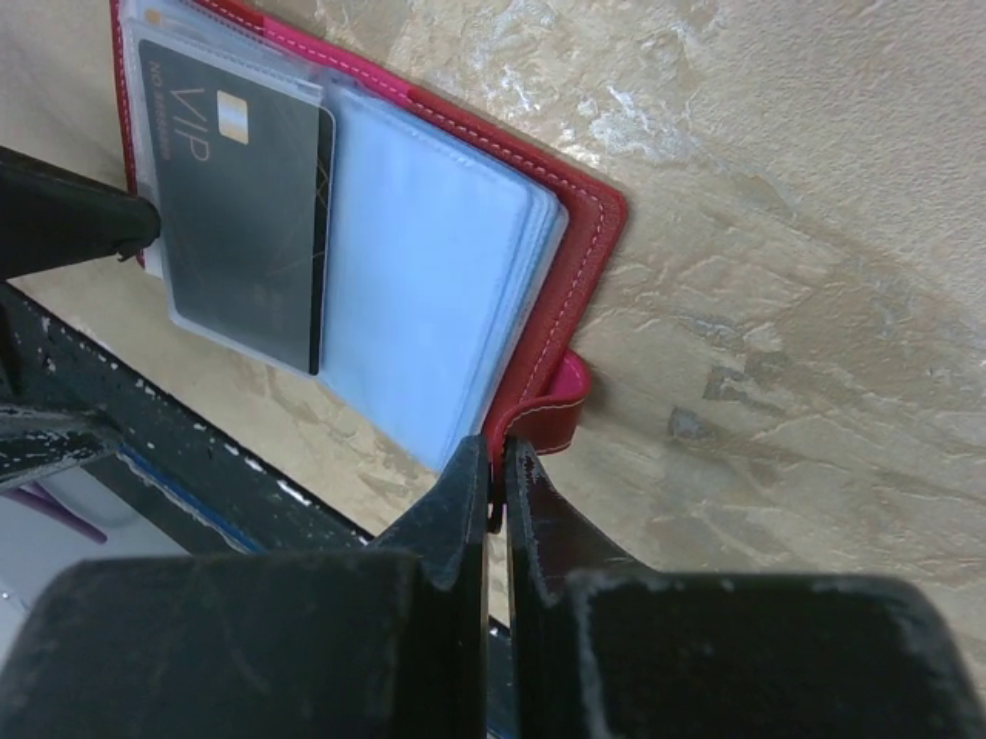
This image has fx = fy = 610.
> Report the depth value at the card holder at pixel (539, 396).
15.9cm
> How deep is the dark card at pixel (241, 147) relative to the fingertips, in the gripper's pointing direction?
5.9cm
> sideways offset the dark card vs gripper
6.5cm left
